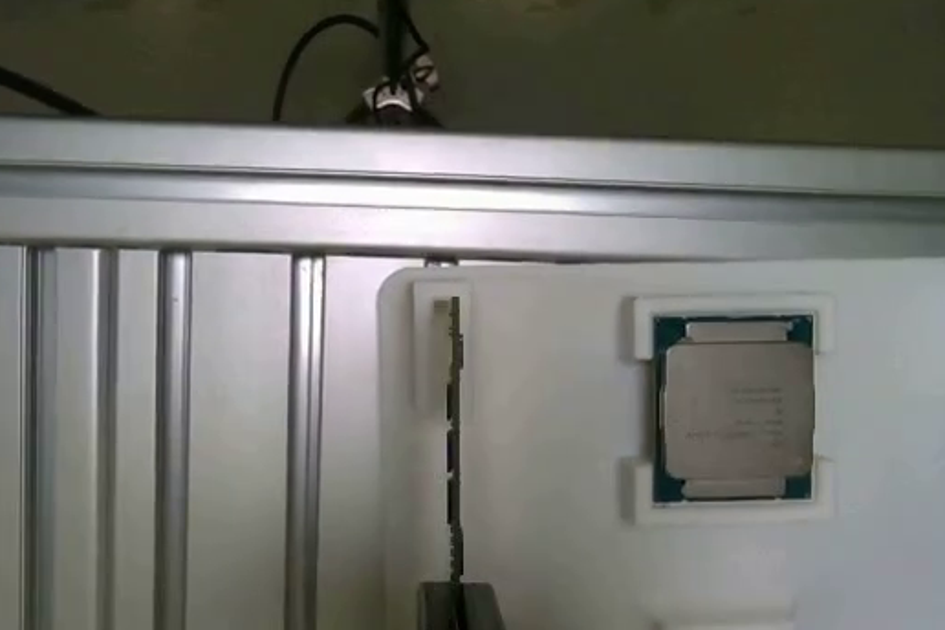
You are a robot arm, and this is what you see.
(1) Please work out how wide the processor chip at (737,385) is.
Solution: 4.4 cm
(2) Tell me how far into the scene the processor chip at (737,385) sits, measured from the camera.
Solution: 19.8 cm
